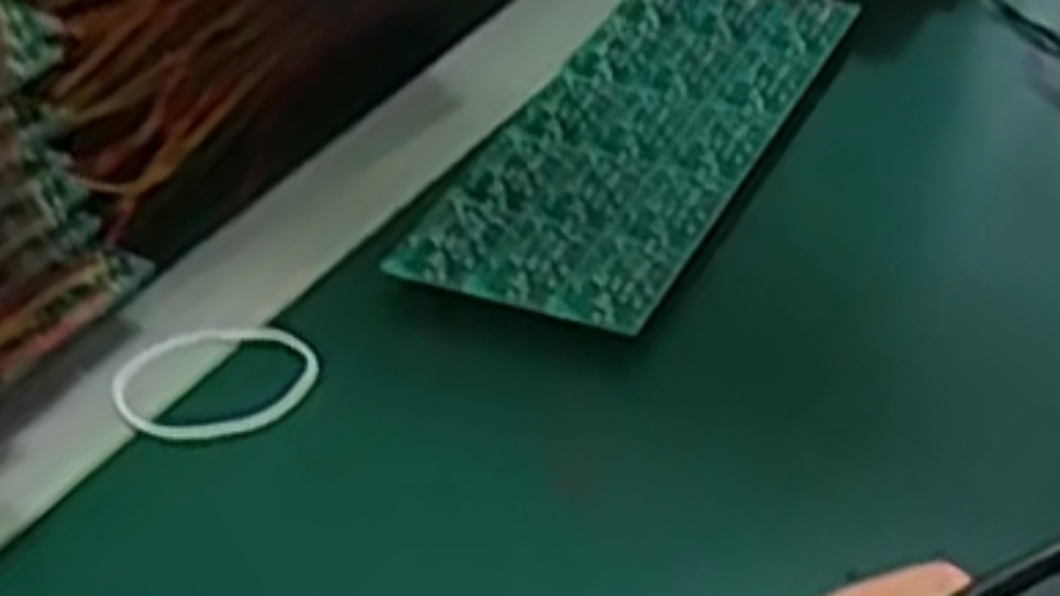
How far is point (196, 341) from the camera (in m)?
0.455
